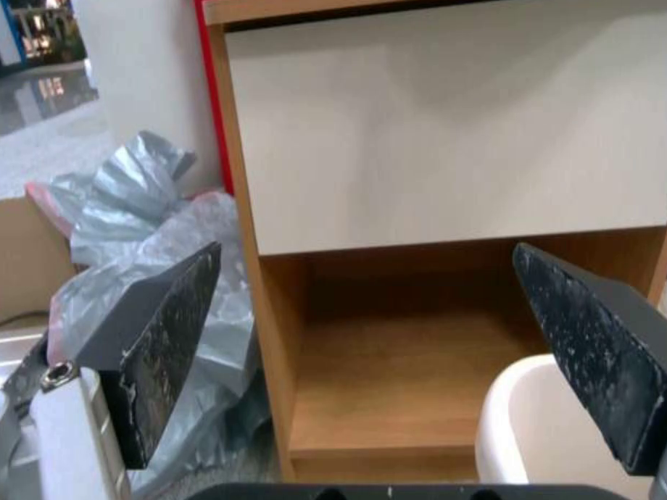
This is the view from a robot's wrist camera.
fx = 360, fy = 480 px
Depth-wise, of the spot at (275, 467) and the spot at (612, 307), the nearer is the spot at (612, 307).
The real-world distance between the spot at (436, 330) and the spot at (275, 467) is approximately 11.0 inches.
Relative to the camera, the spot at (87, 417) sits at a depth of 2.5 inches.
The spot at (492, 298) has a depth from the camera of 23.2 inches.
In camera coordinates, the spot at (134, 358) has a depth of 3.0 inches.
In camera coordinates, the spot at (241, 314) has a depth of 14.3 inches.
